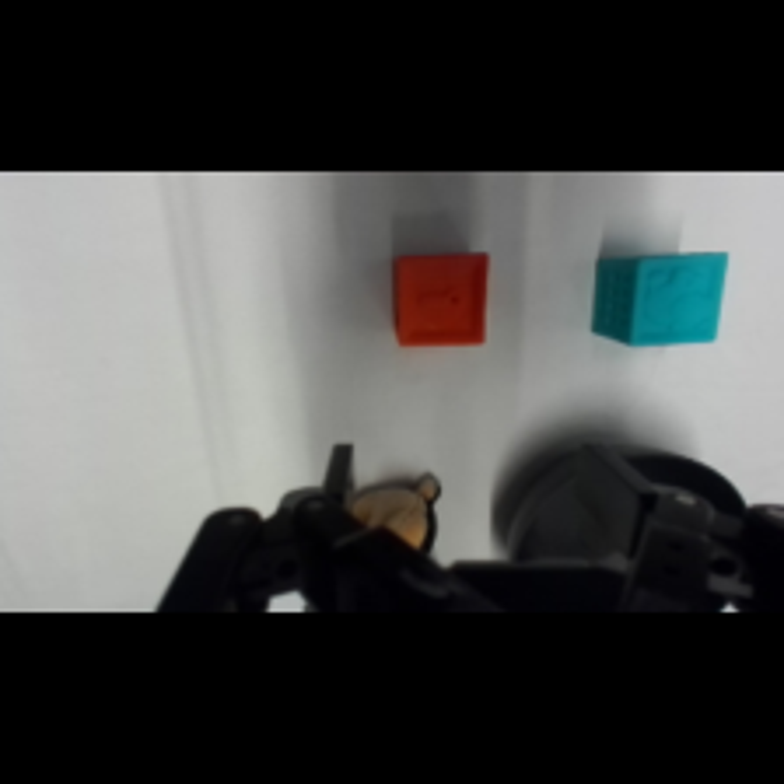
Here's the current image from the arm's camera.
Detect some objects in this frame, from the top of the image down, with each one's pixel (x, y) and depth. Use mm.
- teal cube block: [663, 299], 269 mm
- red cube block: [439, 299], 268 mm
- brown bear-shaped object: [407, 512], 314 mm

